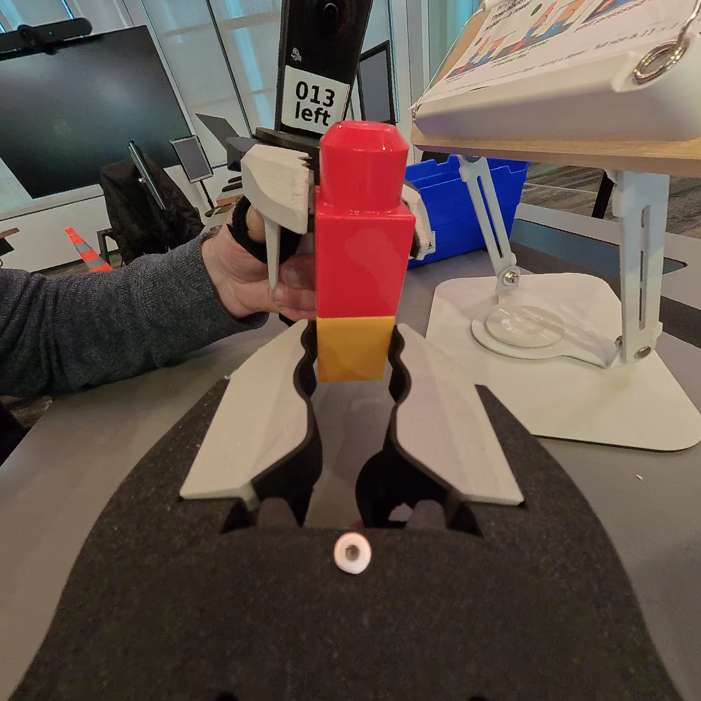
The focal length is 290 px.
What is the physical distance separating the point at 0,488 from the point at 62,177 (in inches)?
161.08

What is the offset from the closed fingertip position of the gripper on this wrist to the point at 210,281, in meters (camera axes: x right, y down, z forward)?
(-0.124, -0.050, 0.116)

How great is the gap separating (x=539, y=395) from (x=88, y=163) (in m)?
4.232

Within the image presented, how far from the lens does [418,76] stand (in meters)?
4.024

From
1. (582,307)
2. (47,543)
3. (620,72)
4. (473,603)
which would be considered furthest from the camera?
(582,307)

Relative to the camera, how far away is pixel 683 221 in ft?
6.219

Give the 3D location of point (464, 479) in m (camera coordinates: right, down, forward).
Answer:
(0.025, 0.029, 0.065)

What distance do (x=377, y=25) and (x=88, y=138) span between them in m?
3.691

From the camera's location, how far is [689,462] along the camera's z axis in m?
0.161

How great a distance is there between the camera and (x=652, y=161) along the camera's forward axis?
10.0cm

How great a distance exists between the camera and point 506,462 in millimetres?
69

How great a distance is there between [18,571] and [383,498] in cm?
23.5

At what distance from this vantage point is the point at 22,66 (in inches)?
96.68

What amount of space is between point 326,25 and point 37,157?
425.4 cm

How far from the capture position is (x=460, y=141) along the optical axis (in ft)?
0.678

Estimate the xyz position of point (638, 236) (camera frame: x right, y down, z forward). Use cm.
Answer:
(14.0, -5.6, 14.3)

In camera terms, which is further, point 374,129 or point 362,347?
point 362,347

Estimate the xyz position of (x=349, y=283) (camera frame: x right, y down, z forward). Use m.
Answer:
(0.000, -0.024, 0.104)

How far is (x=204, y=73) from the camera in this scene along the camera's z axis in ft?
12.420

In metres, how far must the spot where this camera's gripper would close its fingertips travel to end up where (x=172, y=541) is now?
0.105

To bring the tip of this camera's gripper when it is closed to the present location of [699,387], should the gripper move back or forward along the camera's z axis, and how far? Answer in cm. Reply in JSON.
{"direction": "forward", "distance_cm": 5.2}

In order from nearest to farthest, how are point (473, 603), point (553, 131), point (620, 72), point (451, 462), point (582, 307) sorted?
point (473, 603), point (451, 462), point (620, 72), point (553, 131), point (582, 307)

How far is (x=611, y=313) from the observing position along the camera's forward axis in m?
0.262

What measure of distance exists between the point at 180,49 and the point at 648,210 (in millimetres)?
5505

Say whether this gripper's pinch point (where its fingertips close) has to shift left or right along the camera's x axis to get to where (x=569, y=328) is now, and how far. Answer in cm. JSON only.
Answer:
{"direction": "right", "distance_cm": 18.6}

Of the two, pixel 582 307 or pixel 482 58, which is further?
pixel 582 307

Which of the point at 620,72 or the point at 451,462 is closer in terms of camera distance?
the point at 451,462
